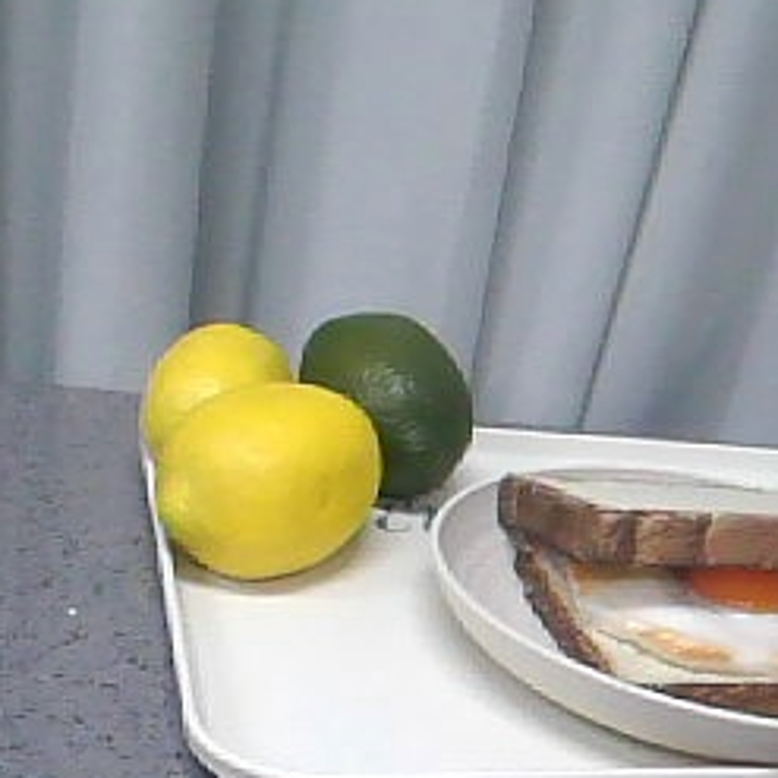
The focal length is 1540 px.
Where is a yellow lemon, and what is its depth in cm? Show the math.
Position in the image: (272, 470)
Opposite edges: (155, 480), (379, 480)
Size in the image = 379 − 155 = 224 px
Physical size ≈ 7.5 cm
Distance from the camera = focal length × physical size ÷ size in the image = 1540 × 7.5 ÷ 224 = 51.6 cm
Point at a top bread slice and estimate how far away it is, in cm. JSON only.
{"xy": [600, 518], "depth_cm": 47.9}
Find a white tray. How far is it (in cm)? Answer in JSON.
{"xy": [335, 691], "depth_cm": 46.7}
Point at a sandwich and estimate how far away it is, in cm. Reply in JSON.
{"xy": [719, 596], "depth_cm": 50.4}
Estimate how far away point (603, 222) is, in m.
0.698
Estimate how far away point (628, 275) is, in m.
0.723
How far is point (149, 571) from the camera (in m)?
0.520
